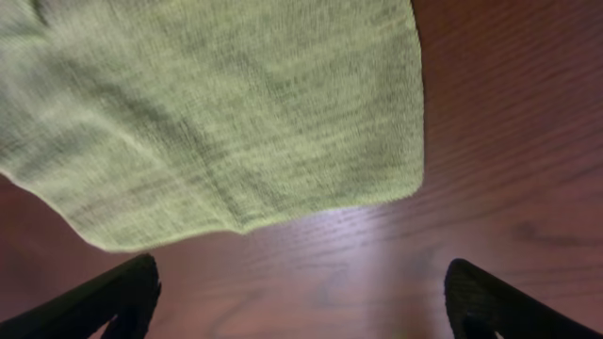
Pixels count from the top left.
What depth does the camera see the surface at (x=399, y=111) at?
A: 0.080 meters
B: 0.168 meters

B

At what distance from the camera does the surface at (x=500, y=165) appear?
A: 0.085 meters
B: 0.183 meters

B

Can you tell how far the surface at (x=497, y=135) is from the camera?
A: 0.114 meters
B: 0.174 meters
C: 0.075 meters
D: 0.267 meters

B

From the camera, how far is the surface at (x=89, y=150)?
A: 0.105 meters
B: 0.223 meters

B

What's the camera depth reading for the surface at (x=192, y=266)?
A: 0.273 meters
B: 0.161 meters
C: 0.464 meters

A

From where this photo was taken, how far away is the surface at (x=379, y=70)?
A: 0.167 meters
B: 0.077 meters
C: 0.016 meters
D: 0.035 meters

A

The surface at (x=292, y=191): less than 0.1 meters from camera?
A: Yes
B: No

B

